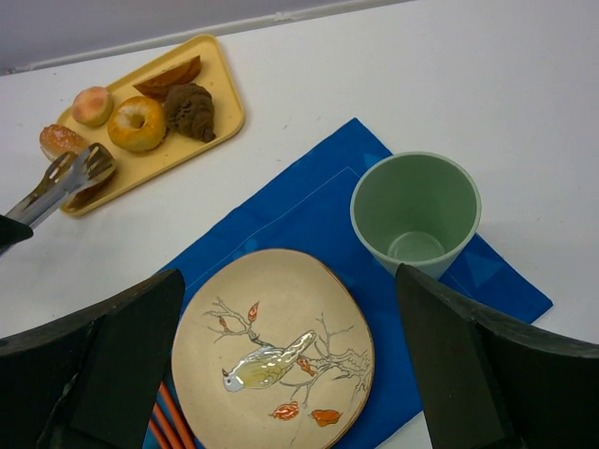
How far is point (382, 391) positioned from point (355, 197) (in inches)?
7.02

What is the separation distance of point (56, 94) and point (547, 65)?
762 millimetres

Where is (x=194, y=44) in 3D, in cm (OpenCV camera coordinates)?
(-17.2, -29.4, 58.9)

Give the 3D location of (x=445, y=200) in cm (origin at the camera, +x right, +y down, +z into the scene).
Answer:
(11.6, -2.1, 29.8)

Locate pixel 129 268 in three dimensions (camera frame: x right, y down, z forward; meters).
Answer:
(-0.217, 0.053, 0.465)

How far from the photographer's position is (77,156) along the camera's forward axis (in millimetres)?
494

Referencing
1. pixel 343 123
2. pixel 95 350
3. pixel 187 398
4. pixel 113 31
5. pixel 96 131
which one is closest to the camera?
pixel 95 350

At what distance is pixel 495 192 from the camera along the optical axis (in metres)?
0.369

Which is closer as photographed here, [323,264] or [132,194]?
[323,264]

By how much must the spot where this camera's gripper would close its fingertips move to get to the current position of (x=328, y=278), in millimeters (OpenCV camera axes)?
(31, 30, 209)

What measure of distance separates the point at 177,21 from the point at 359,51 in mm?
336

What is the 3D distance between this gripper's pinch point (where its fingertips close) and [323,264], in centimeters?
21.8

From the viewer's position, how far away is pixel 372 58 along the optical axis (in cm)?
48.0

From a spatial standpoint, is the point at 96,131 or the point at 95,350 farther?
the point at 96,131

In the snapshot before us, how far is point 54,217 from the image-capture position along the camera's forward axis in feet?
1.777

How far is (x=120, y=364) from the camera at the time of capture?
10.0cm

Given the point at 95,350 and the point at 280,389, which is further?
the point at 280,389

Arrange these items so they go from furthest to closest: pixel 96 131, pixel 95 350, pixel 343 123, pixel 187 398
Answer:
pixel 96 131 > pixel 343 123 > pixel 187 398 > pixel 95 350

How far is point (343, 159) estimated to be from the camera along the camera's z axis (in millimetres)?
429

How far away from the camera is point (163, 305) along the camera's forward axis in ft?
0.422

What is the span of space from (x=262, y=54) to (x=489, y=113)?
32.6 cm

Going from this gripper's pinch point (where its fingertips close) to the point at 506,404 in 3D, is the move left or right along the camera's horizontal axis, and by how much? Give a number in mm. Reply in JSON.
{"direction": "right", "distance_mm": 42}

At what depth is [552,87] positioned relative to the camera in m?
0.393

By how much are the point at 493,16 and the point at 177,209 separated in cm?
46.3

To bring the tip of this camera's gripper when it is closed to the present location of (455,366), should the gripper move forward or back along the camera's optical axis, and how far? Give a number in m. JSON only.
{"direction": "back", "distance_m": 0.061}

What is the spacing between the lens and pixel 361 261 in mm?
376
